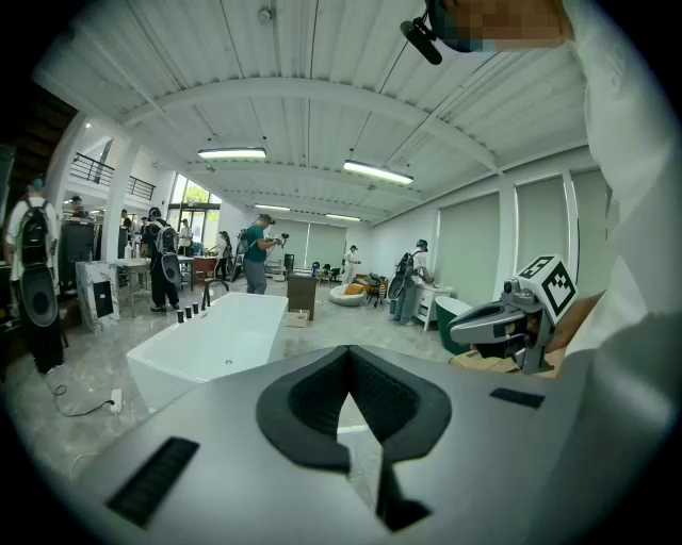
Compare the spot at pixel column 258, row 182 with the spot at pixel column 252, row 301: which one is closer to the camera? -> Looking at the spot at pixel column 258, row 182 and the spot at pixel column 252, row 301, what sits nearer the lens is the spot at pixel column 252, row 301.
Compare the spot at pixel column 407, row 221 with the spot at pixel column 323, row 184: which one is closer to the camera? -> Looking at the spot at pixel column 407, row 221 and the spot at pixel column 323, row 184, what sits nearer the lens is the spot at pixel column 323, row 184.
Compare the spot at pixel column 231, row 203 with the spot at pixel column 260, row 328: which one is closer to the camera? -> Looking at the spot at pixel column 231, row 203 and the spot at pixel column 260, row 328, what sits nearer the lens is the spot at pixel column 260, row 328.
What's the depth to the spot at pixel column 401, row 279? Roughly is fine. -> The spot at pixel column 401, row 279 has a depth from the camera of 3.1 m.
